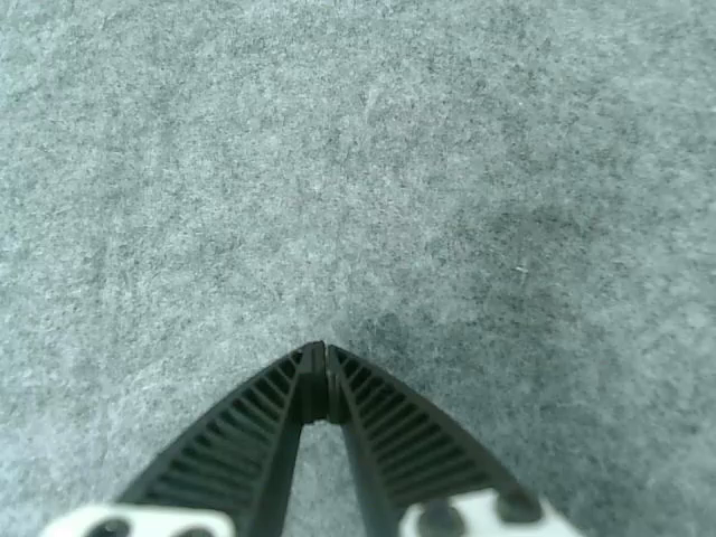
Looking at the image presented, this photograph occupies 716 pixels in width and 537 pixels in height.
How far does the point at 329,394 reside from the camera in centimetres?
11.8

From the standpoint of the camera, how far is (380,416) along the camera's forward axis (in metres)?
0.10

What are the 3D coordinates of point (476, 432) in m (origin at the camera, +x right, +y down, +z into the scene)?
(0.035, 0.048, 0.148)

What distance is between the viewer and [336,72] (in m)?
0.19

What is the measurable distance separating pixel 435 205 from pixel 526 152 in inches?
1.42

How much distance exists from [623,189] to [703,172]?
2.6 cm

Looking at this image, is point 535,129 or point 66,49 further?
point 66,49

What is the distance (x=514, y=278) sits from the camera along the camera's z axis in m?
0.16

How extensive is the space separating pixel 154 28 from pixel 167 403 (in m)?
0.14

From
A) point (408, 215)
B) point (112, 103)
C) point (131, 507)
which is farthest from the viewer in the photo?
point (112, 103)

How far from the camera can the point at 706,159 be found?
0.17 m

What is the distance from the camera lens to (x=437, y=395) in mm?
152

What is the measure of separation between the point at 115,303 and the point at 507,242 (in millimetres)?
130

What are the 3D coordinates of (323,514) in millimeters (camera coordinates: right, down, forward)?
(-9, 70, 144)

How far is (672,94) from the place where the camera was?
6.83 inches

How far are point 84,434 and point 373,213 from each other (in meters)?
0.11

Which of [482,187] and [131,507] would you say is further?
[482,187]

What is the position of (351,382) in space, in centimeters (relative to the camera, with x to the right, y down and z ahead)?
(-0.1, 2.5, 11.2)

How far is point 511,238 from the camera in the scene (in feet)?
0.54

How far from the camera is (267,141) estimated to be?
0.18 m

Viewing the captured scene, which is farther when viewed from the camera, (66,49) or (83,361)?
(66,49)

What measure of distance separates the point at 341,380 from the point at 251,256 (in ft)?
0.23

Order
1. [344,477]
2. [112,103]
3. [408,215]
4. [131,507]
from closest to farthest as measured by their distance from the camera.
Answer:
[131,507], [344,477], [408,215], [112,103]
